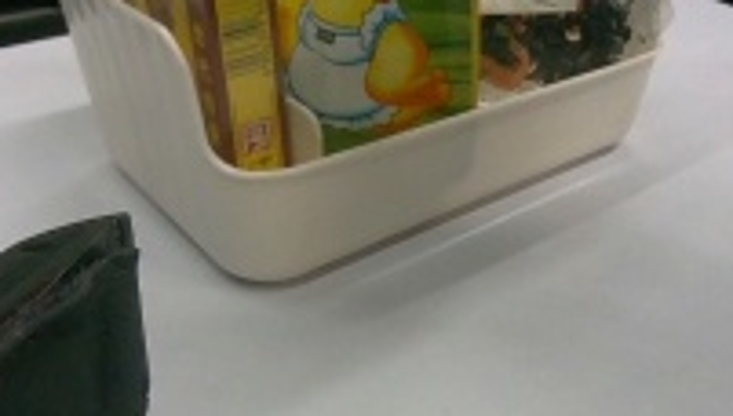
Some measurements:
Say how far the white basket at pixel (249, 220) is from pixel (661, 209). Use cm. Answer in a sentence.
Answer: Measured point to point, the white basket at pixel (249, 220) and pixel (661, 209) are 17.7 cm apart.
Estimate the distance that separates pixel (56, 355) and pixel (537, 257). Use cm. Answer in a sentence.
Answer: The distance of pixel (56, 355) from pixel (537, 257) is about 23.9 cm.
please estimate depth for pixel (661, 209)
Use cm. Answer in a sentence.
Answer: The distance from the camera to pixel (661, 209) is 32.4 cm.
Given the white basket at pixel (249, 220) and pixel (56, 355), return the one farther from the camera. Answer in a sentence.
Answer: Ranking the white basket at pixel (249, 220) and pixel (56, 355) by depth, the farther comes out as the white basket at pixel (249, 220).
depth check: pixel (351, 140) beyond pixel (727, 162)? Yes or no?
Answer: No.
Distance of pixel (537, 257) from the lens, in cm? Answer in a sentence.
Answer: Relative to the camera, pixel (537, 257) sits at a depth of 29.4 cm.
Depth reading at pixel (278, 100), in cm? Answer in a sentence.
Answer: Judging by eye, pixel (278, 100) is 25.2 cm from the camera.
